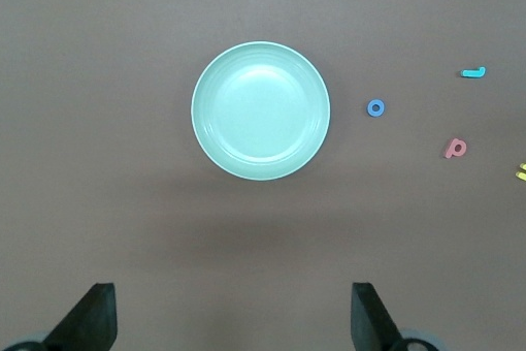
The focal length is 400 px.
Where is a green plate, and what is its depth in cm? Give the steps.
Pixel: (260, 110)
Opposite edges: (191, 110), (330, 110)
Span in pixels = 330 − 191 = 139 px
True span ≈ 19.7 cm
Distance = focal length × true span / span in pixels = 400 × 19.7 / 139 = 56.7 cm
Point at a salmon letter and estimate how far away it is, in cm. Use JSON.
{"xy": [455, 148], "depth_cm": 59.9}
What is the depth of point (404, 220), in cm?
61.7
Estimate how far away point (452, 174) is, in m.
0.606
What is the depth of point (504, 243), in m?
0.622
